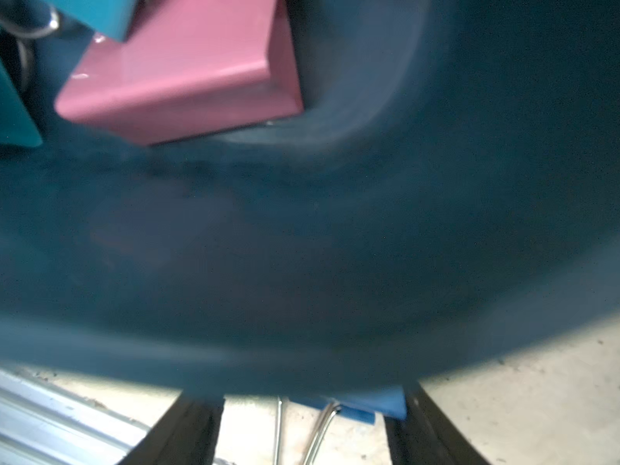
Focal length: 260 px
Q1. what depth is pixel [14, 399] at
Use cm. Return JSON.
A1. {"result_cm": 12.2}

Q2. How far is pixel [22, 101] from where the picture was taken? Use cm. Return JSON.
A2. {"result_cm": 7.5}

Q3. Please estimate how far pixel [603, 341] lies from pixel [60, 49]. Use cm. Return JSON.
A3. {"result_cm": 18.1}

